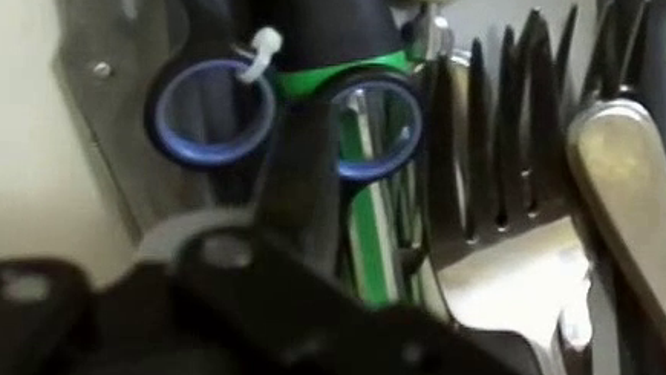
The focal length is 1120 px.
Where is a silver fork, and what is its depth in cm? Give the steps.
Position in the image: (506, 245)
Edge pixels: (428, 226), (570, 200)
Apparent span = sqrt((570 - 428)**2 + (226 - 200)**2) = 144 px
True span ~ 3.8 cm
Depth = focal length * true span / apparent span = 1120 * 3.8 / 144 = 29.6 cm
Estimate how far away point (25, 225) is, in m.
0.283
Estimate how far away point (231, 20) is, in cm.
23.9
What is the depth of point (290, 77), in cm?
25.2
